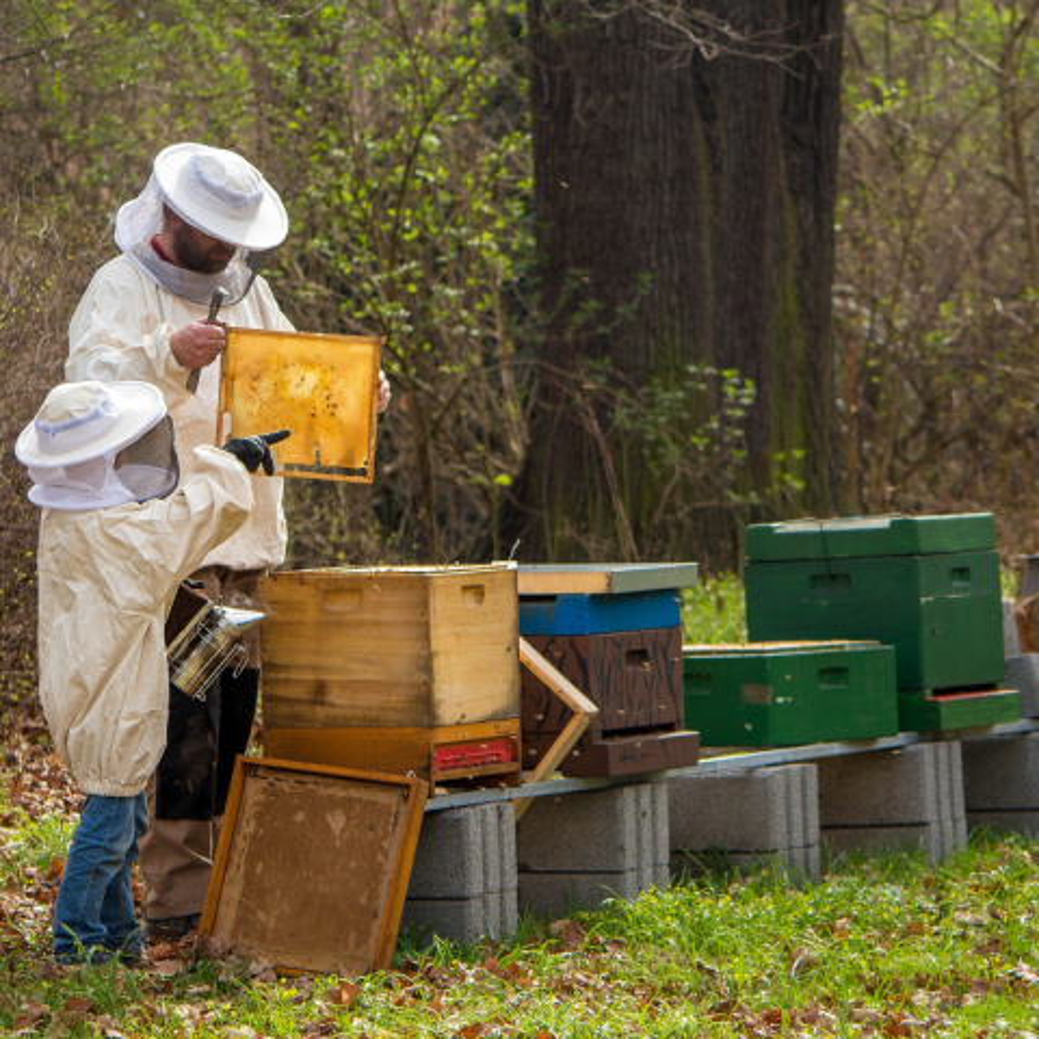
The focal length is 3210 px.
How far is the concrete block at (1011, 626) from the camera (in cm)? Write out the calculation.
Edges: (1009, 598), (1012, 657)
Actual size: about 21.7 cm
Size in the image = sqrt((1012 - 1009)^2 + (657 - 598)^2) = 59 px
Depth = focal length * actual size / size in the image = 3210 * 21.7 / 59 = 1180.6 cm
